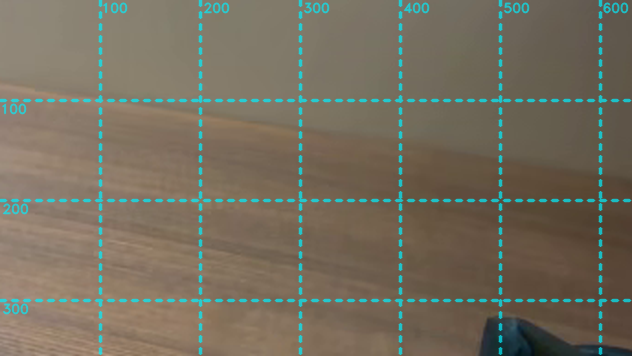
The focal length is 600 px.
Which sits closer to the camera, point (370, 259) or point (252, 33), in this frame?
Point (370, 259)
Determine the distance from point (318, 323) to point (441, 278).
About 0.111 meters
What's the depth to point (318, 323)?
About 0.384 meters
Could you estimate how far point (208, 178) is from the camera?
About 0.510 meters
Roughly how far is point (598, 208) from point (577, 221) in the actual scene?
About 0.041 meters
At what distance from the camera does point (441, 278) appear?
About 0.451 meters
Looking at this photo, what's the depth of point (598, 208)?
About 0.593 meters
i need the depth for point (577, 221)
About 0.565 meters
